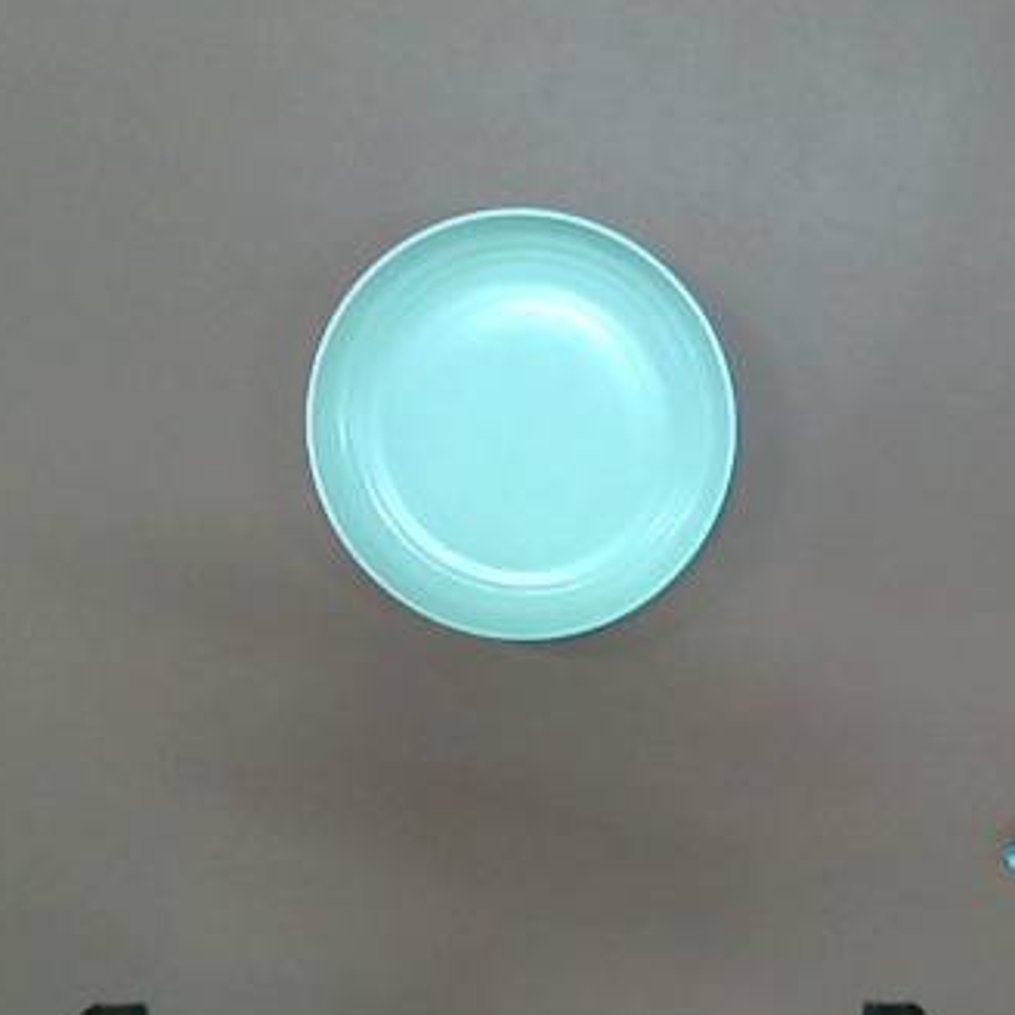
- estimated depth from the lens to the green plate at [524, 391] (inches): 22.3
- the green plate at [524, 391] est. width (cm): 19.7
